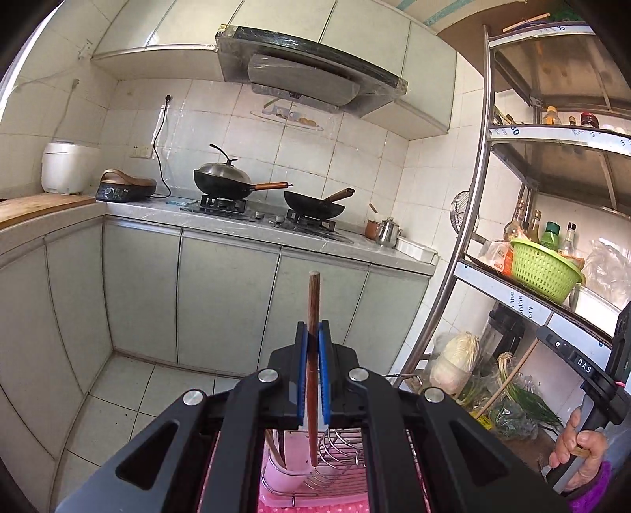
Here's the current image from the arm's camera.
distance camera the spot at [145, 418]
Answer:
67.5 cm
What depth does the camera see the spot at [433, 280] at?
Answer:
114.8 cm
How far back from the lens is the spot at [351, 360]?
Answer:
9.3 cm
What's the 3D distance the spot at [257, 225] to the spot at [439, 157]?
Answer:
110.3 cm
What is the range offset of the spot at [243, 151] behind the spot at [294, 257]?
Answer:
30.6 cm
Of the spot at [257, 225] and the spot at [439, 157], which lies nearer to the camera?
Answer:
the spot at [257, 225]
